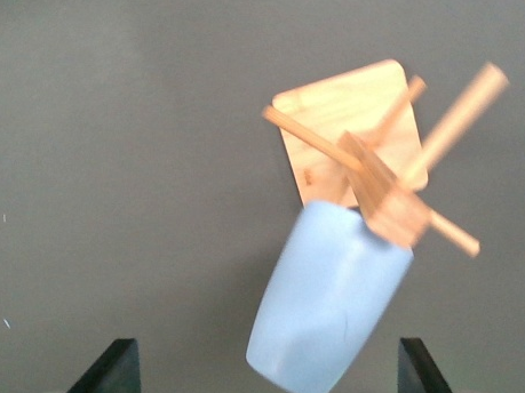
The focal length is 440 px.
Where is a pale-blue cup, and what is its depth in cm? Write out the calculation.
Pixel: (337, 275)
Edges: (273, 273), (372, 330)
Size in pixels = sqrt((372 - 273)^2 + (330 - 273)^2) = 114 px
Actual size: about 6.7 cm
Depth = focal length * actual size / size in pixels = 440 * 6.7 / 114 = 25.9 cm
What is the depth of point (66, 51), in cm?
53.8
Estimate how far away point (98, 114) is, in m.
0.56
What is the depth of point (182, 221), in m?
0.59
